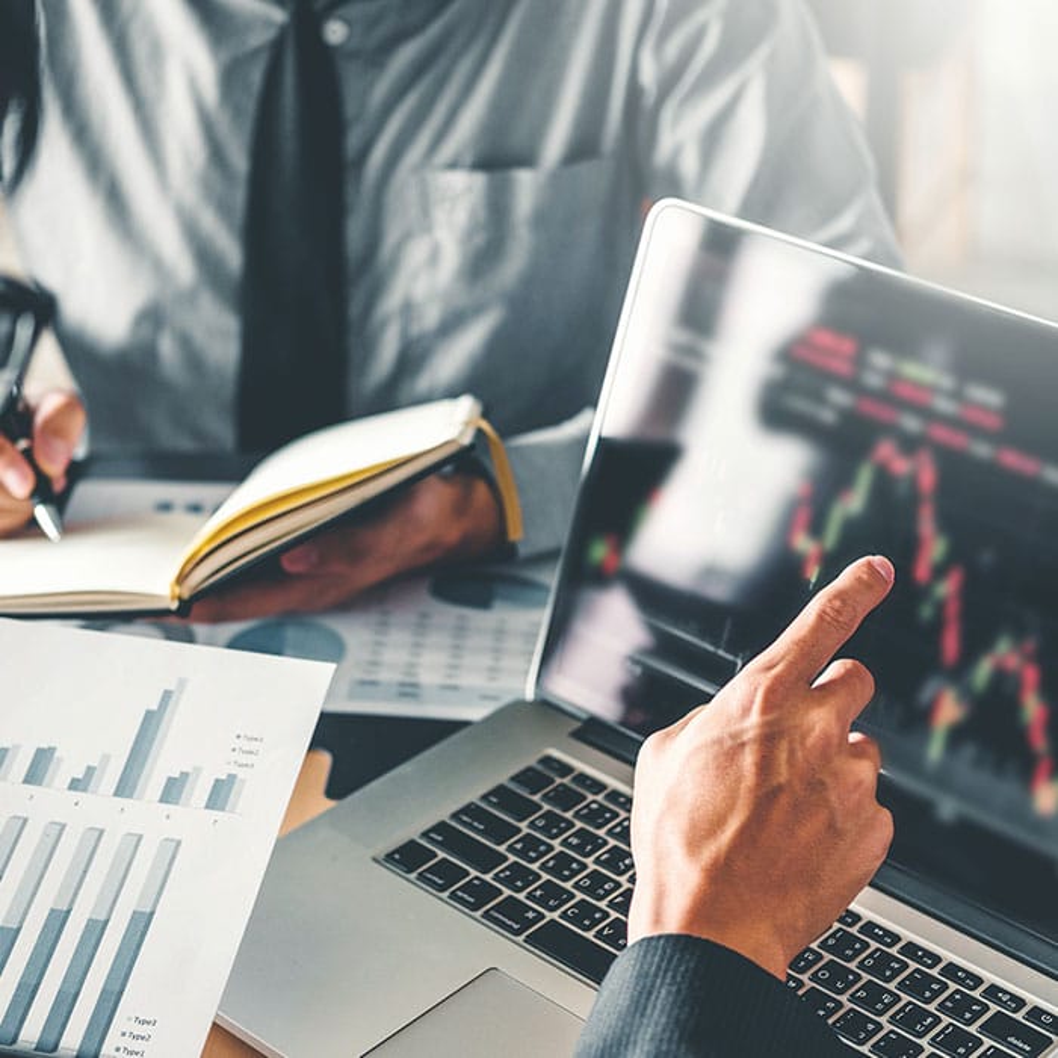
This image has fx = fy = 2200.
From where this photo was taken, how far away is the laptop touchpad? Report lengths in feet. Tell me briefly.

It's roughly 4 feet from the lens.

Depth to the keyboard key at pixel (x=572, y=949), please. Report lengths in feet. Tell me briefly.

Maybe 4 feet.

